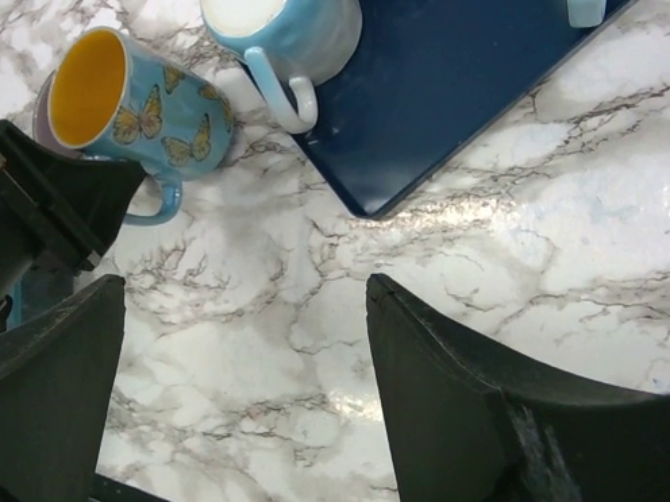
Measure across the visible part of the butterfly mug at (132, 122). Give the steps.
True size ≈ 12.7 cm
Endpoints: (62, 62), (196, 177)
Size in the image = √((196 - 62)² + (177 - 62)²) = 177 px
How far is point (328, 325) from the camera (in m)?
0.391
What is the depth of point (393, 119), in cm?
37.0
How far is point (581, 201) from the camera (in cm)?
30.6
